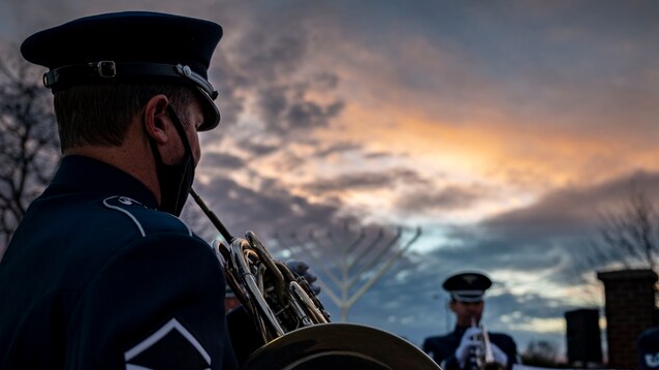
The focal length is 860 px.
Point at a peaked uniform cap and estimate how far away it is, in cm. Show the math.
Pixel: (129, 53)
Endpoints: (22, 44), (210, 59)
Apparent size = sqrt((210 - 22)^2 + (59 - 44)^2) = 189 px
Real size ≈ 27.6 cm
Depth = focal length * real size / apparent size = 860 * 27.6 / 189 = 125.6 cm
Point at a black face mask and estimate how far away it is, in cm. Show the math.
Pixel: (175, 174)
Endpoints: (173, 110), (174, 214)
Apparent size = sqrt((174 - 173)^2 + (214 - 110)^2) = 104 px
Real size ≈ 15.7 cm
Depth = focal length * real size / apparent size = 860 * 15.7 / 104 = 129.8 cm
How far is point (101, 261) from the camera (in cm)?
107.0
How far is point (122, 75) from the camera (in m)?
1.242
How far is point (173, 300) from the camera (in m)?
1.057
